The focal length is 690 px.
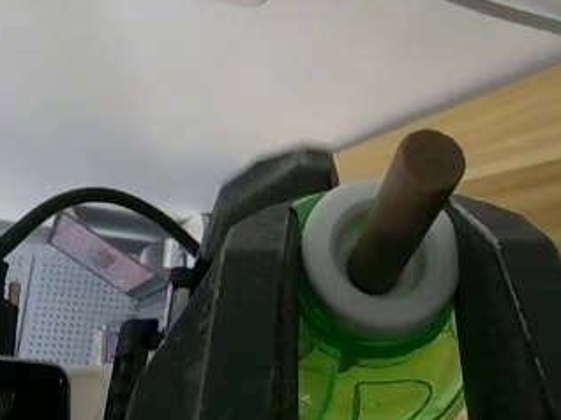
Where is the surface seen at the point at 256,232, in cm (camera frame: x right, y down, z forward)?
(-0.3, 0.3, 8.6)

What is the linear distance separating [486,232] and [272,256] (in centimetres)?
2.7

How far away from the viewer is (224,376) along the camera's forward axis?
0.065 meters

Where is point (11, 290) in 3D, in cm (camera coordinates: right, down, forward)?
(-8.4, 2.5, 22.2)

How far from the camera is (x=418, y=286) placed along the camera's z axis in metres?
0.088

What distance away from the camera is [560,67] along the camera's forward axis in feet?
1.185

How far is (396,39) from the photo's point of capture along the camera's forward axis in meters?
0.391

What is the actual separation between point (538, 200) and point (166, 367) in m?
0.328

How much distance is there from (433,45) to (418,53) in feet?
0.059

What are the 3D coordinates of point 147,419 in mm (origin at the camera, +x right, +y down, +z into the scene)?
(-12, 19, 65)

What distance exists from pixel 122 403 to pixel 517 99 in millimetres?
294

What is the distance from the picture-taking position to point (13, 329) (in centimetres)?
20.3

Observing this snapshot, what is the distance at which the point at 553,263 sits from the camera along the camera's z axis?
7.6 centimetres

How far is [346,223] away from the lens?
9.1 centimetres

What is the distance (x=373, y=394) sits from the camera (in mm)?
95

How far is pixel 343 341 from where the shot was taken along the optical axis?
0.090m

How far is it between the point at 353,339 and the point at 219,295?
2.3cm

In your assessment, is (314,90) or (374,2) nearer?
(374,2)
